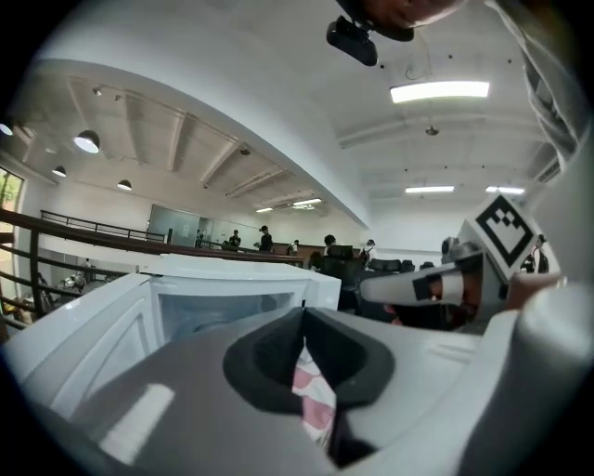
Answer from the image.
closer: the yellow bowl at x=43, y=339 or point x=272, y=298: No yellow bowl in view.
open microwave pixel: x=233, y=289
